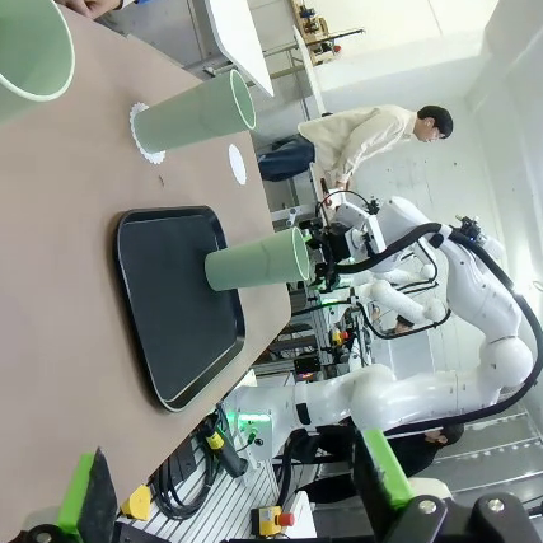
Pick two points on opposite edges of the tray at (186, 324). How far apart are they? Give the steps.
Real size ≈ 26.2 cm
Edges: (160, 209), (203, 388)
Apparent size = √((203 − 160)² + (388 − 209)²) = 184 px
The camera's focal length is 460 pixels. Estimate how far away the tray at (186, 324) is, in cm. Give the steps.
Distance = focal length × real size / apparent size = 460 × 26.2 / 184 = 65.5 cm
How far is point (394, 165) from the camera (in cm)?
455.6
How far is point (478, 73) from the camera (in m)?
3.69
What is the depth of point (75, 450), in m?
0.40
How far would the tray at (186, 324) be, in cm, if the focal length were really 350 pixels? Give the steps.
Distance = focal length × real size / apparent size = 350 × 26.2 / 184 = 49.8 cm
